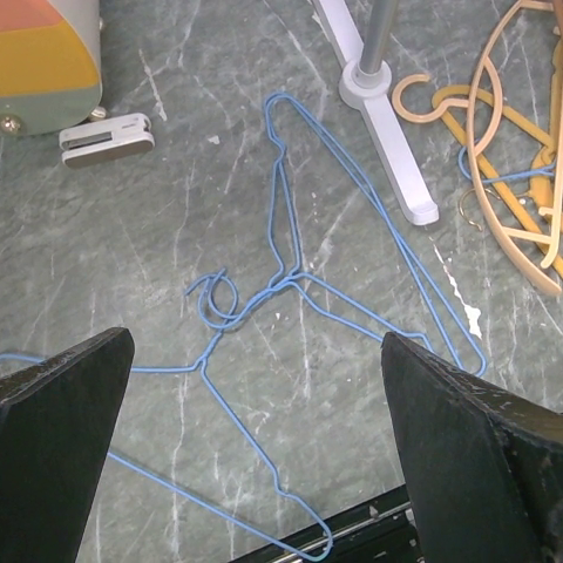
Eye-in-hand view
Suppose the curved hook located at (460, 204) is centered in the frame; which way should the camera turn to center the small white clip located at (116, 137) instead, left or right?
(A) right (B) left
B

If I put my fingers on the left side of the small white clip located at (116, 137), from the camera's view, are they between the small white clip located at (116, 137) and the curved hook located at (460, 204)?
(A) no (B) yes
A

